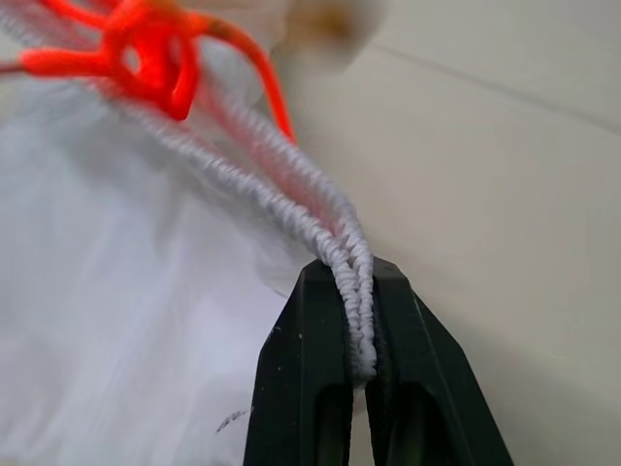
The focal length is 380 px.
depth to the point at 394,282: 7.1 centimetres
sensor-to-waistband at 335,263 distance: 7.4 centimetres
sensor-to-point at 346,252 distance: 7.7 centimetres
